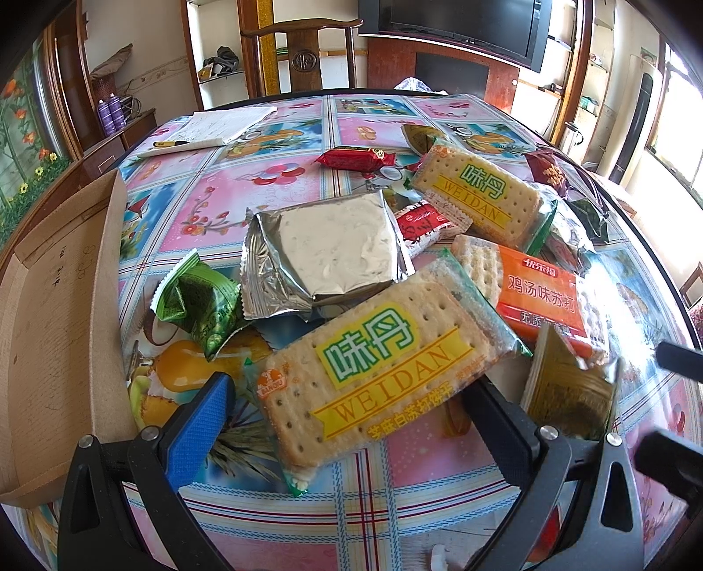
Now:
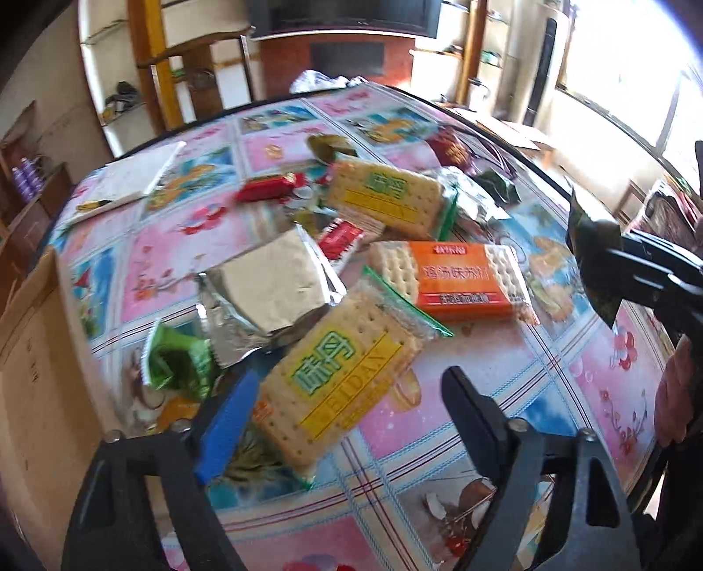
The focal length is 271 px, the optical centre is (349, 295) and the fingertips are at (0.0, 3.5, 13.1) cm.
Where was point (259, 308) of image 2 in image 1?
[310, 266]
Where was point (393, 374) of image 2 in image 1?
[452, 383]
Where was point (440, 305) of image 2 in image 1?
[519, 322]
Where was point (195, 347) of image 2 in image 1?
[222, 286]
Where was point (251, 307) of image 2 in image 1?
[301, 262]
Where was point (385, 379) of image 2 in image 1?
[442, 387]
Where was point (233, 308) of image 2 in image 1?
[280, 260]
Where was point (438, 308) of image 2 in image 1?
[516, 325]
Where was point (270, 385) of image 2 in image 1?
[294, 354]
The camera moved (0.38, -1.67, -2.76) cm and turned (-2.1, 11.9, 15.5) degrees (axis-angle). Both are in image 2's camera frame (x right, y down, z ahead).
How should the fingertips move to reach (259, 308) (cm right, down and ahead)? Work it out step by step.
Same point in image 1: (310, 266)
Lens distortion: small
With the camera's turn undone = (310, 266) rotated by (2.1, -11.9, -15.5) degrees = (242, 274)
Shift in y = 274 - 308 = -34 px
Pixels from centre = 274 - 295 = -21 px
Depth = (focal length * move down - pixels from centre * move ahead) / shift = (271 * (-1.67) - (-21) * (-2.76)) / (-34) = (-452.57 - 57.96) / (-34) = -510.53 / (-34) = 15.0 cm
Right of the camera: about -5.2 cm
Down from the camera: about 0.7 cm
From the fingertips = (right, down, depth) - fingertips = (-5.2, 0.7, 15.0) - (0.0, 3.5, 13.1) = (-5.2, -2.8, 1.9) cm
Would the fingertips close on that exact spot? no
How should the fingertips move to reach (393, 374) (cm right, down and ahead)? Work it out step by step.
Same point in image 1: (452, 383)
Lens distortion: small
With the camera's turn undone = (452, 383) rotated by (2.1, -11.9, -15.5) degrees = (408, 346)
Shift in y = 346 - 374 = -28 px
Pixels from centre = 346 - 295 = 51 px
Depth = (focal length * move down - pixels from centre * move ahead) / shift = (271 * (-1.67) - 51 * (-2.76)) / (-28) = (-452.57 - (-140.76)) / (-28) = -311.81 / (-28) = 11.1 cm
Right of the camera: about 1.8 cm
Down from the camera: about 3.4 cm
From the fingertips = (right, down, depth) - fingertips = (1.8, 3.4, 11.1) - (0.0, 3.5, 13.1) = (1.8, -0.1, -2.0) cm
Would the fingertips close on that exact spot? yes
